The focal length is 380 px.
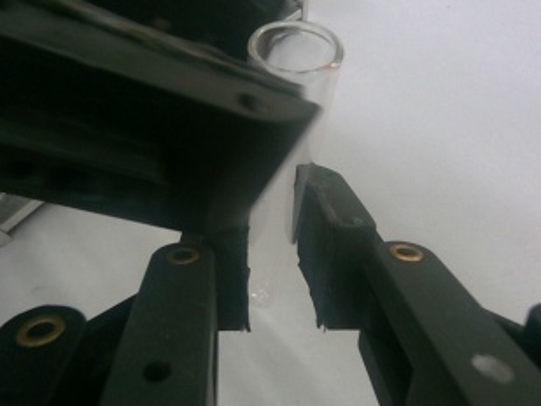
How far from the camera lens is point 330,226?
7.9 cm

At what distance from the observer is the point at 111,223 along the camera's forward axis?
7.41 inches

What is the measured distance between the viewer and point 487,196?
0.194 meters

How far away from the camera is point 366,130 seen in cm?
21.9

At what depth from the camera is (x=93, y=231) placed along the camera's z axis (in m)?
0.185

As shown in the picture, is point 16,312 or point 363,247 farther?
point 16,312

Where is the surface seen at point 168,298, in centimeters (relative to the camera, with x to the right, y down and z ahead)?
(-1.6, 1.5, 6.0)

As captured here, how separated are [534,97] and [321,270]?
0.217 metres

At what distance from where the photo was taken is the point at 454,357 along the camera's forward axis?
0.171ft

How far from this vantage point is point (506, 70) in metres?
0.243

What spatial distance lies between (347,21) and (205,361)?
27.7 cm

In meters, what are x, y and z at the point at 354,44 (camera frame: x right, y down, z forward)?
(0.056, -0.107, 0.259)

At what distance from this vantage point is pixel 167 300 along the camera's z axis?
60mm

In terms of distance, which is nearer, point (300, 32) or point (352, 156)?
point (300, 32)

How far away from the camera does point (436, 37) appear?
0.262 meters

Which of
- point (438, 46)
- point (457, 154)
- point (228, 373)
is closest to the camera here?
point (228, 373)

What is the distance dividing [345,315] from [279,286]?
3.41 inches

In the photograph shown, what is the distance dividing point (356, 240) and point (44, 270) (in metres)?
0.159

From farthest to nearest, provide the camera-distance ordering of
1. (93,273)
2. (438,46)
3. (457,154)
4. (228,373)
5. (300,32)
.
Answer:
(438,46), (457,154), (93,273), (228,373), (300,32)

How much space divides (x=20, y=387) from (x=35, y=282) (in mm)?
146

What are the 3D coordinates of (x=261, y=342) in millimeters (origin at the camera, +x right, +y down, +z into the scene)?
(-4, 58, 157)

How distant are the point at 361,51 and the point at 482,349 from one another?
9.32 inches
